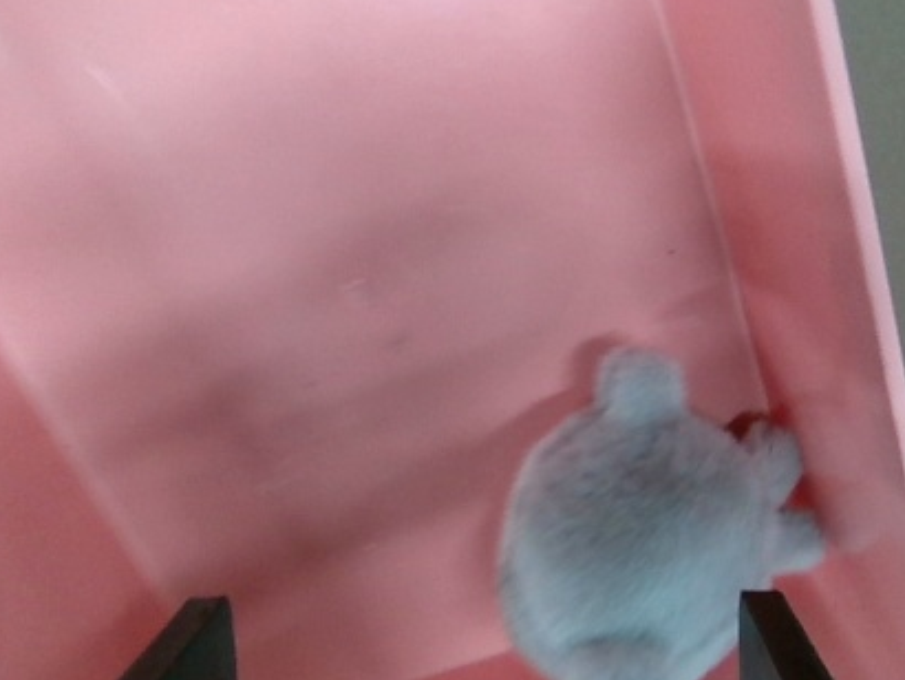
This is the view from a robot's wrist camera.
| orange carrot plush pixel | No orange carrot plush visible |
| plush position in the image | x=647, y=566 |
